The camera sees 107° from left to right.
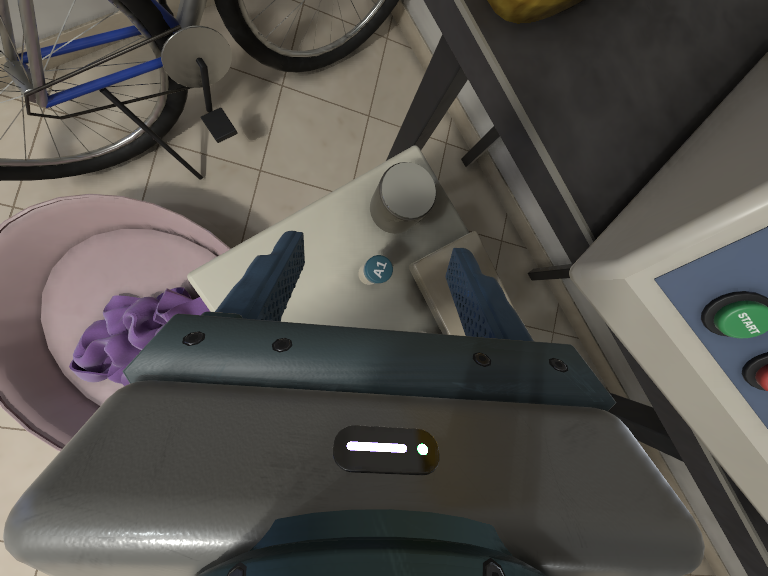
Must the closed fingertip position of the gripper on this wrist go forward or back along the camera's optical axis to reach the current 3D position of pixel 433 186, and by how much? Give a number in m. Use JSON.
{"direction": "forward", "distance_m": 0.088}

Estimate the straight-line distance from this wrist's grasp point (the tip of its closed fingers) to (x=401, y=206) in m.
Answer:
0.098

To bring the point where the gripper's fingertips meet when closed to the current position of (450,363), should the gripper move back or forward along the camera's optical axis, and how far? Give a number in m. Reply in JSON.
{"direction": "back", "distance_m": 0.091}

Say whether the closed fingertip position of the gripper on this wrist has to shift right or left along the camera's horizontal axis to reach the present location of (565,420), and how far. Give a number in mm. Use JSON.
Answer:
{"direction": "right", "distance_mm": 42}

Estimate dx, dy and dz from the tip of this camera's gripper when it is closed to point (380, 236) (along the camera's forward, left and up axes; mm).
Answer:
(137, 0, 35)

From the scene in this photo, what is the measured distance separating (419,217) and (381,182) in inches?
1.73

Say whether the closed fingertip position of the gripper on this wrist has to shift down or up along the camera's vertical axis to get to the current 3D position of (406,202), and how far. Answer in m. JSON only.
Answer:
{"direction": "up", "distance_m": 0.055}

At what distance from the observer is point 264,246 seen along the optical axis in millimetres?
277

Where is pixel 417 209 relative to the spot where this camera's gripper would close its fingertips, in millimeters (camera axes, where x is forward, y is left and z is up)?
(85, -32, 49)

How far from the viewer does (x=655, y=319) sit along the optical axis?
155 mm

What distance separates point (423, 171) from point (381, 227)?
0.069 meters

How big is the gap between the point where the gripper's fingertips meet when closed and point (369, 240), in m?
0.139

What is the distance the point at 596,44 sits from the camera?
0.213 m

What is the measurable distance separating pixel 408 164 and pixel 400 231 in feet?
0.220

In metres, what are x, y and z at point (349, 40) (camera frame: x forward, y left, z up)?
(0.912, 0.110, 0.787)

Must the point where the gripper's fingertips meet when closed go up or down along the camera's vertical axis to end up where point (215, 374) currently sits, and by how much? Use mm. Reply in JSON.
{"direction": "down", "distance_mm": 37}

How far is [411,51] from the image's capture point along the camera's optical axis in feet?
3.318

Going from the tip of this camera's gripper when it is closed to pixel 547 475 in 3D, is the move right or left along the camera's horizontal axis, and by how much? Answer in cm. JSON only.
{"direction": "right", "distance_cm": 3.3}

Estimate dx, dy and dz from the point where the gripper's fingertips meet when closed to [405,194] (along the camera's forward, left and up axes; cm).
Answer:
(8.4, -2.2, 6.2)

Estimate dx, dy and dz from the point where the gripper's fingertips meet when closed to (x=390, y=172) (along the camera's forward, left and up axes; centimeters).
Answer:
(8.1, -0.9, 8.0)
